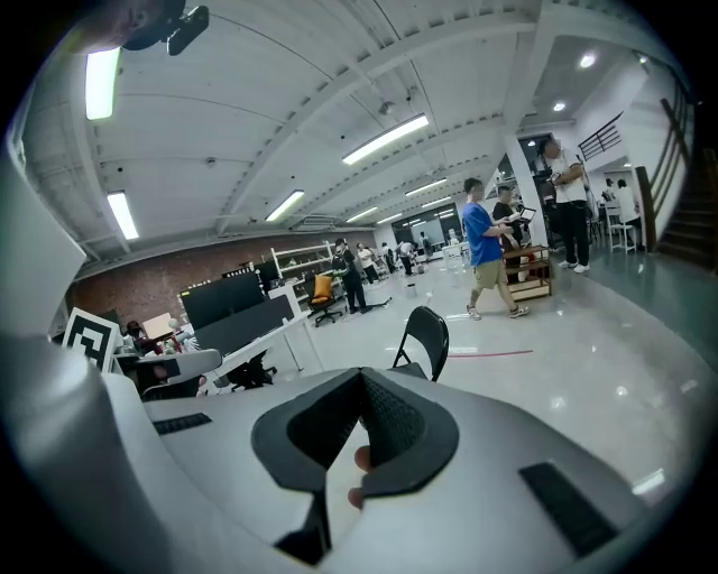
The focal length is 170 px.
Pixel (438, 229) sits 4.955 meters from the camera.
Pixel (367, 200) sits 5.103 meters from the camera.
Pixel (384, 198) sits 4.899 meters from the camera.
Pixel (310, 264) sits 4.792 meters from the camera.
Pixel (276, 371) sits 2.060 meters from the camera.
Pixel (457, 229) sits 4.823 meters from the camera.
